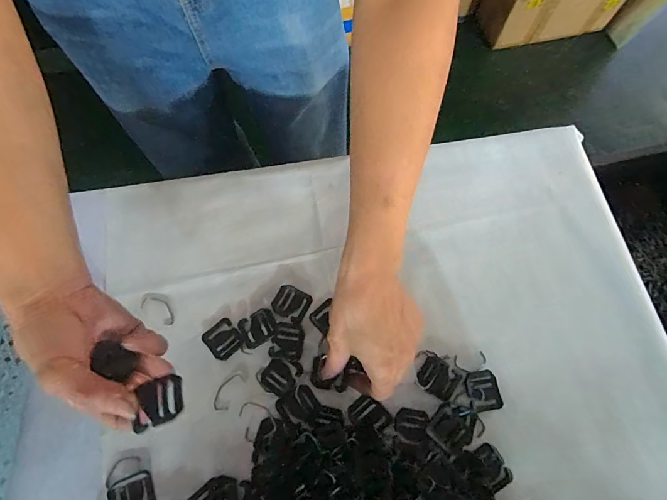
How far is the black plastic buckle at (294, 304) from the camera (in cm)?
36.5
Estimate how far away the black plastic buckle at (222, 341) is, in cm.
35.6
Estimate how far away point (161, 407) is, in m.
0.233
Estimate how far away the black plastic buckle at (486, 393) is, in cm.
34.3
